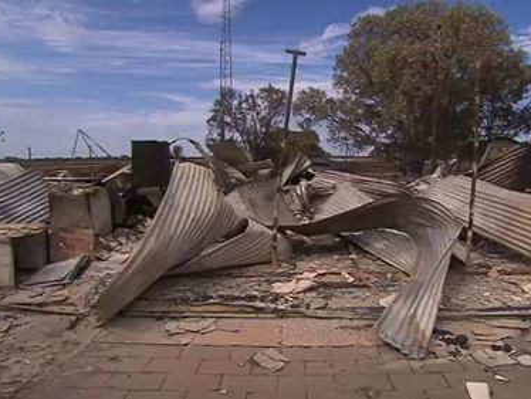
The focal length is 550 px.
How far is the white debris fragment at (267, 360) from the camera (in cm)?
344.7
